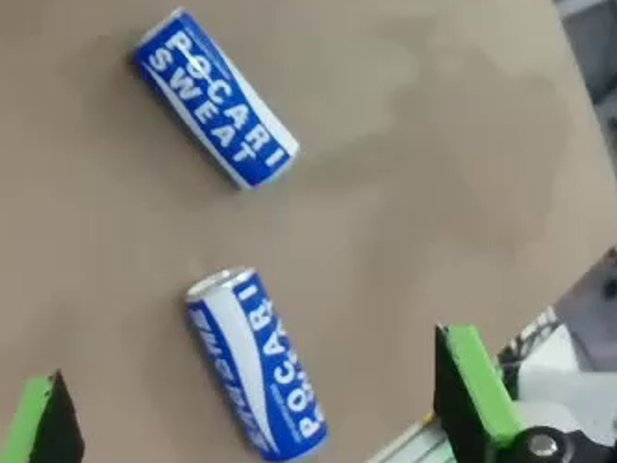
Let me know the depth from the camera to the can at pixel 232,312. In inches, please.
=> Approximately 17.9 inches.
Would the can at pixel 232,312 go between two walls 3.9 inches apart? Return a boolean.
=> True
